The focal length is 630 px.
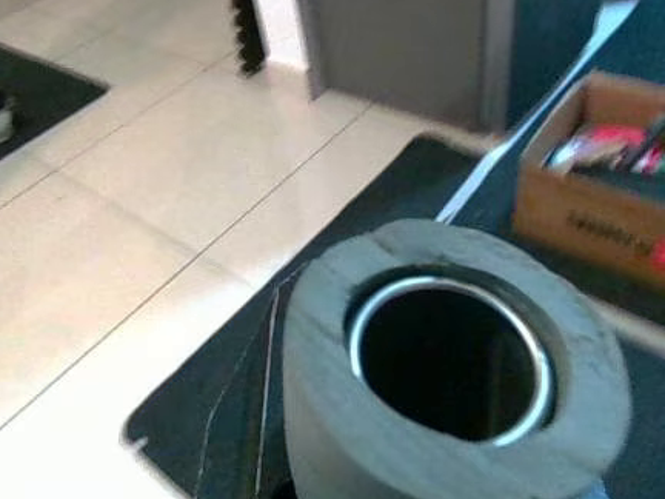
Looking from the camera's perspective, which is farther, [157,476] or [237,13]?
[237,13]

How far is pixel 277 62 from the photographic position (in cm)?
158.5

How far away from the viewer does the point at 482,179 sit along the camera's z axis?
1.291 m

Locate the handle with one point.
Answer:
[451, 418]

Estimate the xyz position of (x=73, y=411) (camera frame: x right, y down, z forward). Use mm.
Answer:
(-425, 265, 1039)

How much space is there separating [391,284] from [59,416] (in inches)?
43.42

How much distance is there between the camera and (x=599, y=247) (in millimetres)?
1058

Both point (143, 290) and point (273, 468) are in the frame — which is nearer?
point (273, 468)

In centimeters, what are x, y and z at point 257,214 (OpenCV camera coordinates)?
(-15.5, -7.4, 129.9)

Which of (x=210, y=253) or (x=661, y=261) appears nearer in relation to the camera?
(x=661, y=261)

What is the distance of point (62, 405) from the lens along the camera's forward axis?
1.048 meters

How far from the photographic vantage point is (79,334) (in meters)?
1.143

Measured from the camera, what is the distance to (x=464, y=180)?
1298 mm

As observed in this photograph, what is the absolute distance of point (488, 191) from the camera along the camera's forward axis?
1.261m

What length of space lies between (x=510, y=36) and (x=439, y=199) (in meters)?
0.344

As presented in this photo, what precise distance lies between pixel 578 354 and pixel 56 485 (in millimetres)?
1054

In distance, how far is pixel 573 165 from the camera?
3.702 feet
